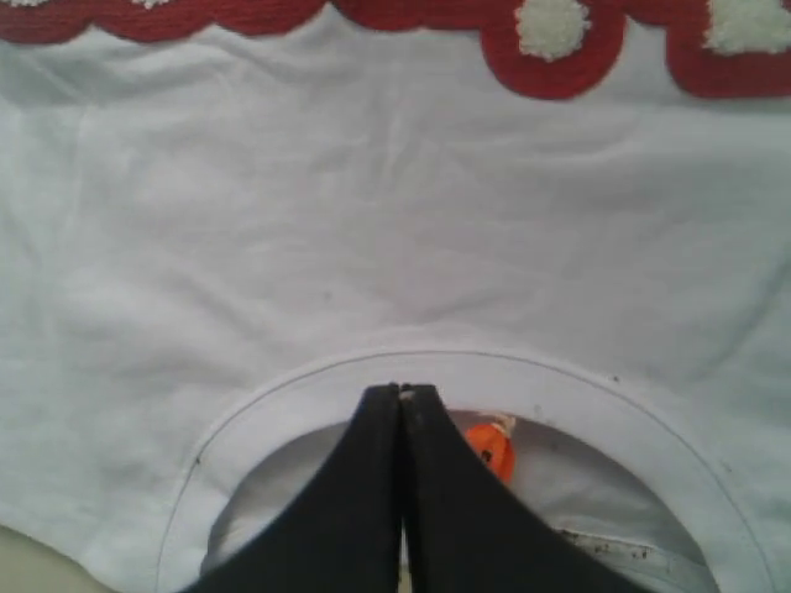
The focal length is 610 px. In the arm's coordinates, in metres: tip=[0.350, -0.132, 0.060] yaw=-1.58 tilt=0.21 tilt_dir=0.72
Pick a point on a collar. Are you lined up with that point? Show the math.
Collar: at (592, 407)
Going straight down, the gripper lands at: (431, 322)
Gap right in the picture ≈ 0.049 m
Gap up in the picture ≈ -0.021 m
Picture right, in the arm's axes = (cos(yaw), sin(yaw)) = (cos(-1.58), sin(-1.58)) = (-0.009, -1.000)
Picture up, in the arm's axes = (-sin(yaw), cos(yaw)) = (1.000, -0.009)
Move = gap right × picture right + gap up × picture up = 0.049 × (-0.009, -1.000) + (-0.021) × (1.000, -0.009) = (-0.021, -0.049) m
New position = tip + move = (0.350, -0.132) + (-0.021, -0.049) = (0.329, -0.181) m
Length of the move = √((-0.021)² + (-0.049)²) = 0.053 m
Lined up (within 0.02 m)? 0.053 ≥ 0.02, so no
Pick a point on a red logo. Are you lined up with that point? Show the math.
Red logo: at (545, 79)
Going straight down, the gripper lands at: (431, 322)
Gap right in the picture ≈ 0.031 m
Gap up in the picture ≈ 0.074 m
Picture right, in the arm's axes = (cos(yaw), sin(yaw)) = (cos(-1.58), sin(-1.58)) = (-0.009, -1.000)
Picture up, in the arm's axes = (-sin(yaw), cos(yaw)) = (1.000, -0.009)
Move = gap right × picture right + gap up × picture up = 0.031 × (-0.009, -1.000) + 0.074 × (1.000, -0.009) = (0.074, -0.032) m
New position = tip + move = (0.350, -0.132) + (0.074, -0.032) = (0.424, -0.164) m
Length of the move = √(0.074² + (-0.032)²) = 0.081 m
Lined up (within 0.02 m)? 0.081 ≥ 0.02, so no
